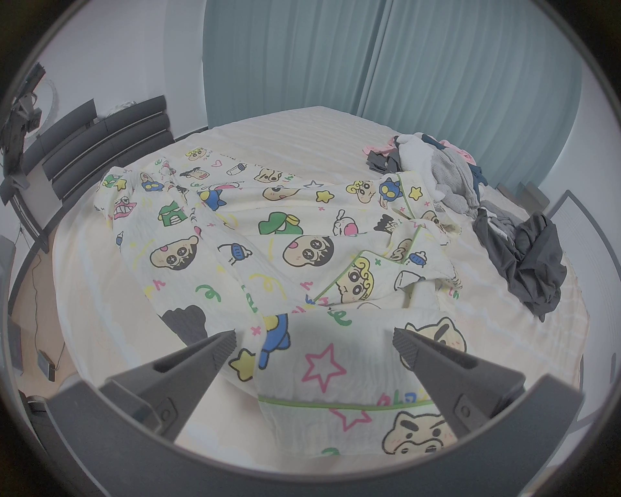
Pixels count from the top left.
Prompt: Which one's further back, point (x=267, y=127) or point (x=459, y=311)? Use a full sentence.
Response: In this photo, of point (x=267, y=127) and point (x=459, y=311), the more distant one is point (x=267, y=127).

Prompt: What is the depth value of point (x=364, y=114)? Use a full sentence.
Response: The camera's distance to point (x=364, y=114) comes out to 101.8 cm.

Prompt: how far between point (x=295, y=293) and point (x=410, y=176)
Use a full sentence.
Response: The estimated distance from point (x=410, y=176) to point (x=295, y=293) is 24.9 cm.

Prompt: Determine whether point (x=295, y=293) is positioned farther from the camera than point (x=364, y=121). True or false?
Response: False.

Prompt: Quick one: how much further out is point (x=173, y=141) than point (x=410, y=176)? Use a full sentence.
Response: Seen from the camera, point (x=173, y=141) lies further off than point (x=410, y=176) by about 98.0 cm.

